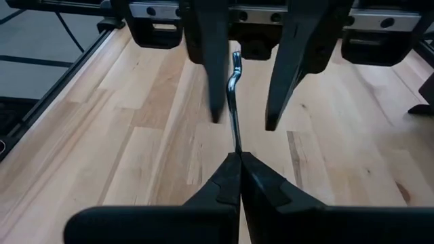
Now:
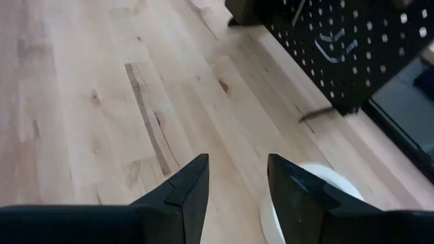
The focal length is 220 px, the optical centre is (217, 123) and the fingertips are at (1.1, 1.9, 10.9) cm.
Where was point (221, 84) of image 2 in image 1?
[399, 188]
